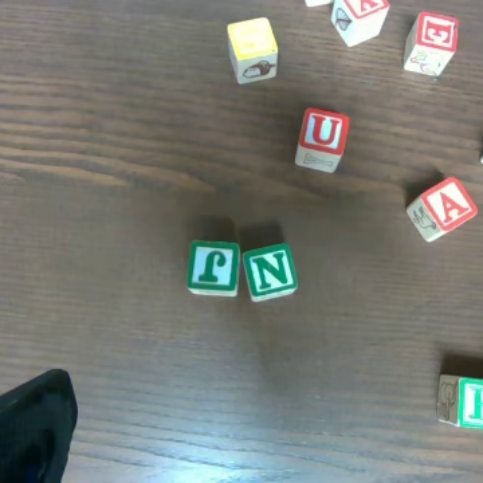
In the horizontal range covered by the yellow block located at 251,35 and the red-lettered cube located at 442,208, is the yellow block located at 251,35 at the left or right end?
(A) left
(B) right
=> A
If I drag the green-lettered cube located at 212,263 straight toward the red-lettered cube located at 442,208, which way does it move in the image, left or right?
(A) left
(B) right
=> B
